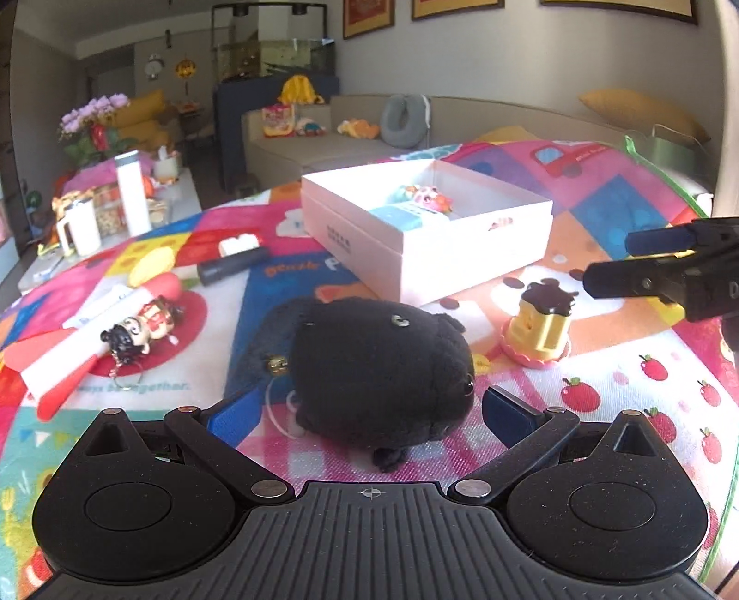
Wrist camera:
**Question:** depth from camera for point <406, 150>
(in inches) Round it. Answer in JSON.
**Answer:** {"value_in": 59}

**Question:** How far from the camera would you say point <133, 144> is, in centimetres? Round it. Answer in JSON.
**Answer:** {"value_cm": 129}

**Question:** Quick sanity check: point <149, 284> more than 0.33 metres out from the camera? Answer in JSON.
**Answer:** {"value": false}

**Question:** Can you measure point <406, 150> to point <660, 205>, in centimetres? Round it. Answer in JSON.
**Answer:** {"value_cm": 135}

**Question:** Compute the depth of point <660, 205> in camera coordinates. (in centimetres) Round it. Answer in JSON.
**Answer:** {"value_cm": 29}

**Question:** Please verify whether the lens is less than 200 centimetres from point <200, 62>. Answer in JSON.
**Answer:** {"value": false}

